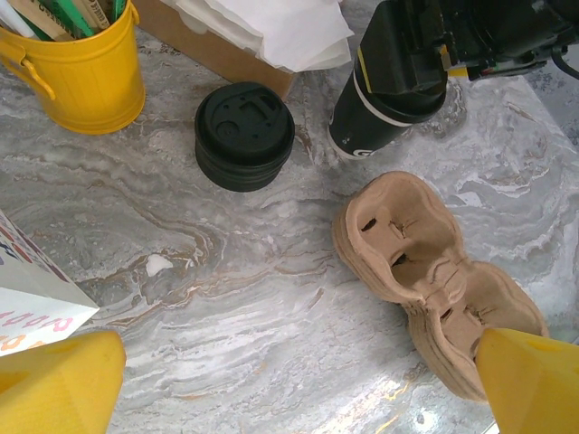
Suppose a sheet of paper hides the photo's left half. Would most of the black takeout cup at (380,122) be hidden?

no

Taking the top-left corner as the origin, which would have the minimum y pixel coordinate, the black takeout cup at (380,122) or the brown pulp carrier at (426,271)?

the black takeout cup

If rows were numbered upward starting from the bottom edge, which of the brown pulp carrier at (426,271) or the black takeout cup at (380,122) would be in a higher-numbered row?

the black takeout cup

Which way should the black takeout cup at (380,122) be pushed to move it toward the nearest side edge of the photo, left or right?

right

